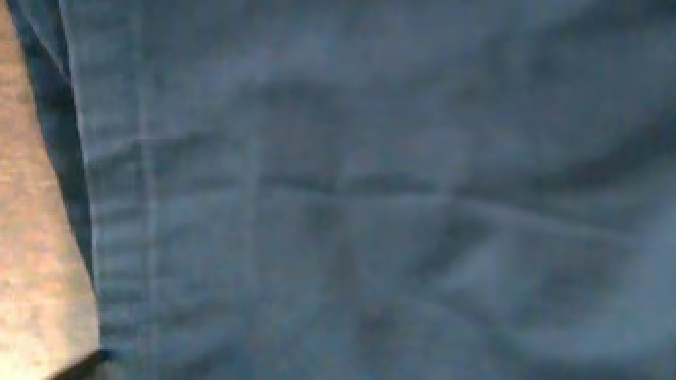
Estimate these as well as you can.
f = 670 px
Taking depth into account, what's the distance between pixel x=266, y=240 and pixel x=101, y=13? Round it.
about 7 centimeters
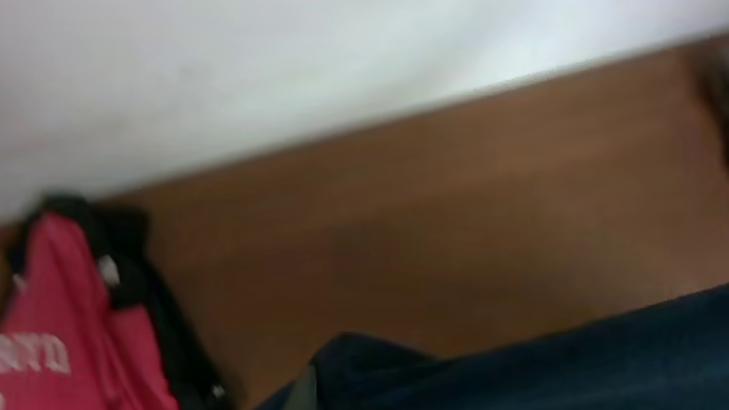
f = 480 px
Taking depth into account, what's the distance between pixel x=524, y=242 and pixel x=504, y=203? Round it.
about 6 centimeters
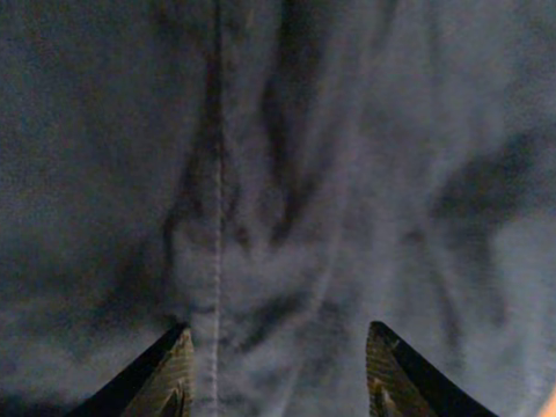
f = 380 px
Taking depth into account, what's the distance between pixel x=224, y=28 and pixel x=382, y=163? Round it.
about 6 centimeters
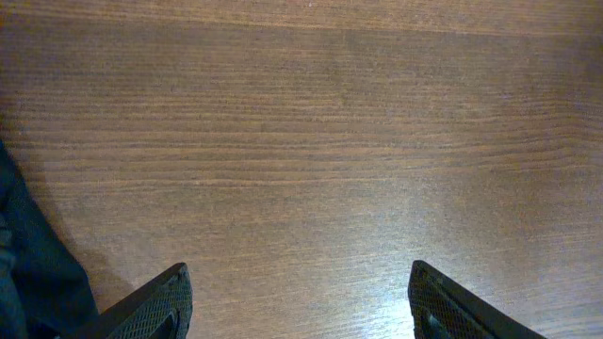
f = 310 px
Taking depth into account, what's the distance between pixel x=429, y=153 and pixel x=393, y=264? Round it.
about 8 centimeters
